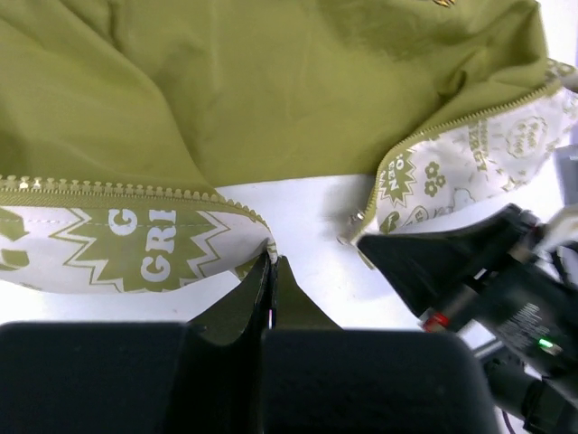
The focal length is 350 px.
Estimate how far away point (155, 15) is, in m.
0.214
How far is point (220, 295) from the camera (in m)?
0.299
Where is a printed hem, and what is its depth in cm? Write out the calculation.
Position in the image: (136, 239)
Opposite edges: (132, 292), (139, 185)
Size in the image = √((139 − 132)² + (292 − 185)²) = 107 px
Physical size ≈ 4.3 cm
Distance = focal length × physical size / size in the image = 350 × 4.3 / 107 = 14.1 cm
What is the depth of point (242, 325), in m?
0.077
